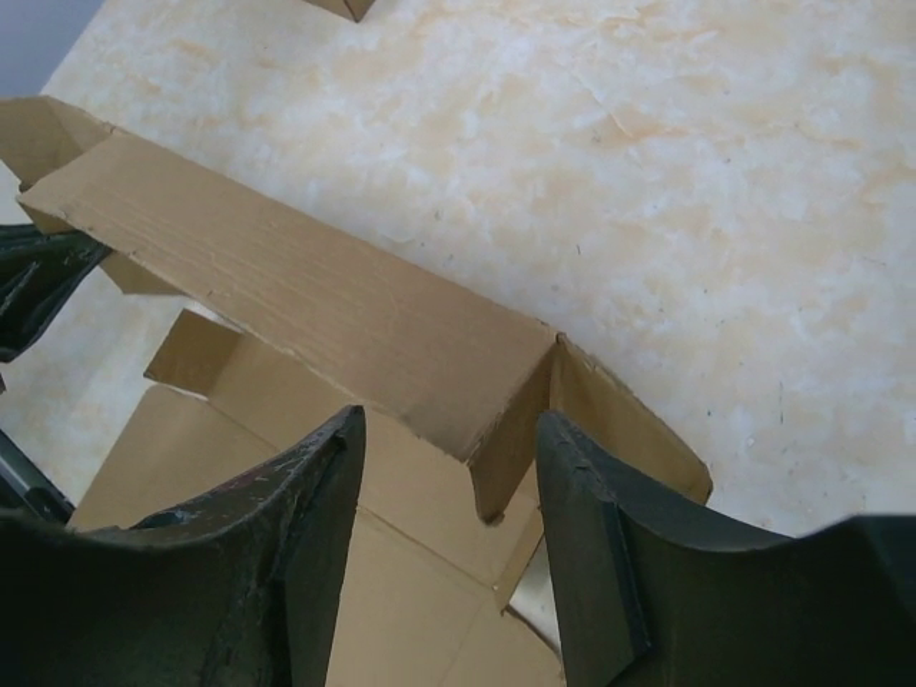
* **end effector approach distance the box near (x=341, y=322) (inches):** 2.0
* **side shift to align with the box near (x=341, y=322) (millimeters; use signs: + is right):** -37
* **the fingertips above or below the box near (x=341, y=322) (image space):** below
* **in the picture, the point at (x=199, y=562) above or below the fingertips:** below
